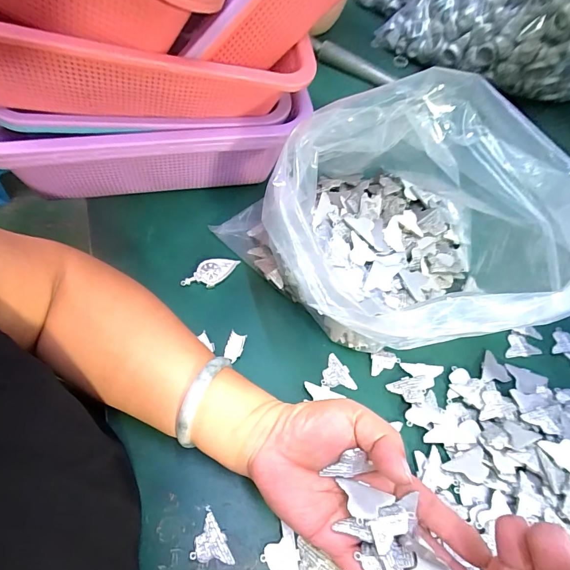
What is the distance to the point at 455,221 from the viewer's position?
0.415m

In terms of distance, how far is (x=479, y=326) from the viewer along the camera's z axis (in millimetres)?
228

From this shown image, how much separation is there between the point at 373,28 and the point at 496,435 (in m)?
0.607

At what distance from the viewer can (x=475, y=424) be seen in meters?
0.322

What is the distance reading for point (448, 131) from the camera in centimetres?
28.9

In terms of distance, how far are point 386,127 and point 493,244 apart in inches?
6.00

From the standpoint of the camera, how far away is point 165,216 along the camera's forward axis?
382mm

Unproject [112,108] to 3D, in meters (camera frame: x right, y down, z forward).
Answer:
(-0.147, -0.145, 0.303)

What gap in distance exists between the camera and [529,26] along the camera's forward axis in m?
0.508

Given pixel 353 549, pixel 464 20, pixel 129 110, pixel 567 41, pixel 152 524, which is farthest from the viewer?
pixel 464 20

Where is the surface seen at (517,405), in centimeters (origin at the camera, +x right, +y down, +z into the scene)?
(19.6, 10.8, 33.6)

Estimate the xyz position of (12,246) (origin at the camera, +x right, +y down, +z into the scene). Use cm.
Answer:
(-17.8, -2.4, 21.7)

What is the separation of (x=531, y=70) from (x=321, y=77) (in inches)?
10.24

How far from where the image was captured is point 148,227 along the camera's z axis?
1.208 ft

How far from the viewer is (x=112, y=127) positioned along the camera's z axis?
30.6 cm

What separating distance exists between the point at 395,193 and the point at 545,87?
30.8cm

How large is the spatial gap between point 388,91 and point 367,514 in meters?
0.272

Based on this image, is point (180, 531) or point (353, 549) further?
point (180, 531)

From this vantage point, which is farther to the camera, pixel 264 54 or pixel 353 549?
pixel 264 54

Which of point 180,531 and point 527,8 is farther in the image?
point 527,8

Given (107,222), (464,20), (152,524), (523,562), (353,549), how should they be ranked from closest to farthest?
(523,562) < (353,549) < (152,524) < (107,222) < (464,20)

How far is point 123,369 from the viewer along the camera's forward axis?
228 mm

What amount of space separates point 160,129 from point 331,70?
342 millimetres
